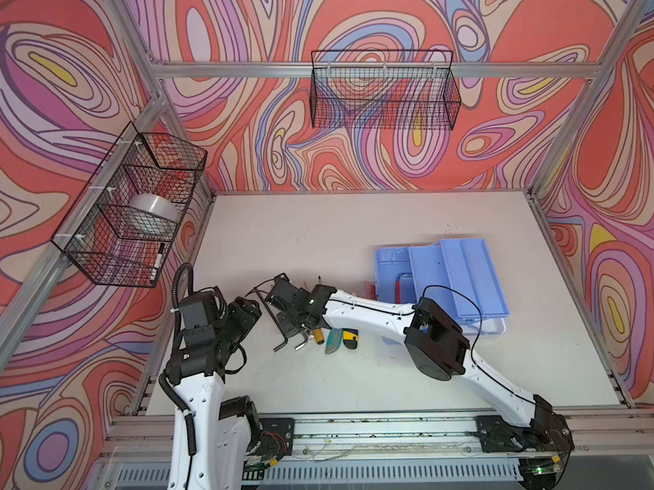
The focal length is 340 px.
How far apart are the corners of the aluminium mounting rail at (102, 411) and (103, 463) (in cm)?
10.1
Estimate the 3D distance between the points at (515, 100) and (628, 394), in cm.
84.1
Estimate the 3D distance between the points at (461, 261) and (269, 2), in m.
0.81
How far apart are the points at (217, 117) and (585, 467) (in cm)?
128.4
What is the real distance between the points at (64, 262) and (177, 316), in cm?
23.4
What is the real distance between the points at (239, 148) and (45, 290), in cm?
67.4
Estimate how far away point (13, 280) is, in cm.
55.8
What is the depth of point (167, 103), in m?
0.97
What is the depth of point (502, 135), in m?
1.12
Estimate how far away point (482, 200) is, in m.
1.28
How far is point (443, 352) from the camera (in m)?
0.57
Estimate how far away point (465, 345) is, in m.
0.61
